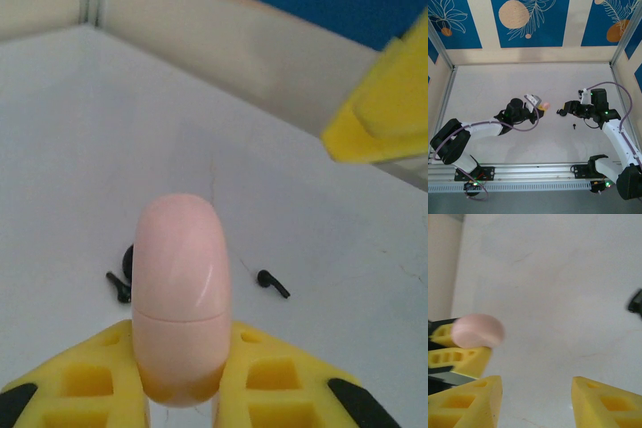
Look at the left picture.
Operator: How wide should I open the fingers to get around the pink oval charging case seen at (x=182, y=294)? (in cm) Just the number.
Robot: 2.0
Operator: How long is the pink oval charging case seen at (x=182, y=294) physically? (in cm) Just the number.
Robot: 4.4
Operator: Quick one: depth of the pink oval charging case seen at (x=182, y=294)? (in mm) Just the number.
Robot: 64
